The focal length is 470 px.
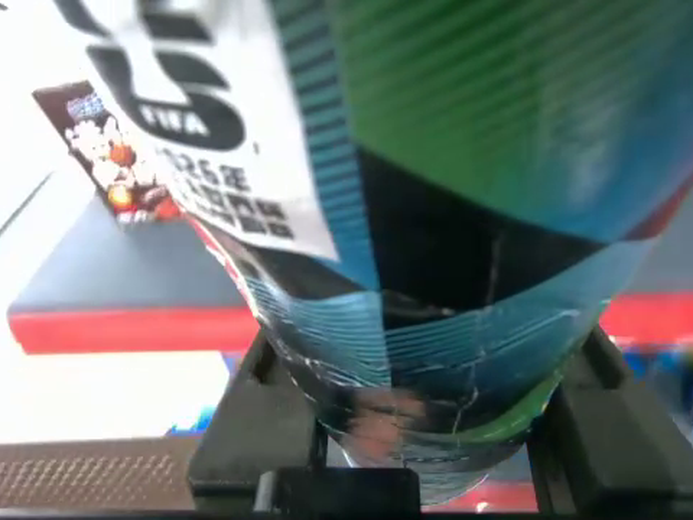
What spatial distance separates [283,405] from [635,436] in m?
0.06

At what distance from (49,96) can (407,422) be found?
401 mm

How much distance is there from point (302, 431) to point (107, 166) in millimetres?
393

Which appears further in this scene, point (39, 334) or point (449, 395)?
point (39, 334)

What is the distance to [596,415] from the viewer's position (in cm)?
7.3

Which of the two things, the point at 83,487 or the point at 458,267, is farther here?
the point at 83,487

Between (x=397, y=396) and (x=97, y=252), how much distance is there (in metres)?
0.44

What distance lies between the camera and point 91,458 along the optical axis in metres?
0.35

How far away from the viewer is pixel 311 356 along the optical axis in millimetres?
63

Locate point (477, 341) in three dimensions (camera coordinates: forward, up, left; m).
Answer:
(0.054, -0.009, -0.015)

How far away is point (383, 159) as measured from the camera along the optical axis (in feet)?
0.12

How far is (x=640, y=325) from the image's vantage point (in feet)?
1.06

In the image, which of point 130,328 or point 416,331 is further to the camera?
point 130,328

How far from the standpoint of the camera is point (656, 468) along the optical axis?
64mm

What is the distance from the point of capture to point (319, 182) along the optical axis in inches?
1.59

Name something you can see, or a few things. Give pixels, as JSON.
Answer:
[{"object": "green-and-blue tube", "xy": [497, 172]}]

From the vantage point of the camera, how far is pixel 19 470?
14.05 inches

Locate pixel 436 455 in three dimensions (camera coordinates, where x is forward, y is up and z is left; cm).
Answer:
(8.0, -3.3, -1.6)
